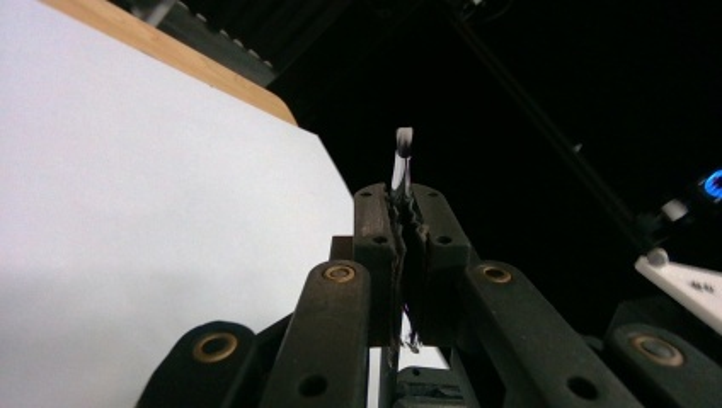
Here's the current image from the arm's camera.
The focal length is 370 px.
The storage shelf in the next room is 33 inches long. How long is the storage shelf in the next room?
The storage shelf in the next room is 33 inches long.
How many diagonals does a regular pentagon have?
Five diagonals
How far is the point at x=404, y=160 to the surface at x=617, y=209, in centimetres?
105.3 cm.
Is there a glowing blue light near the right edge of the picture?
Yes, there is.
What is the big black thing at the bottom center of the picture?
It is a robot gripper with two jointed fingers.
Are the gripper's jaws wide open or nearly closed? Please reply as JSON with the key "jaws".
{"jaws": "nearly closed"}
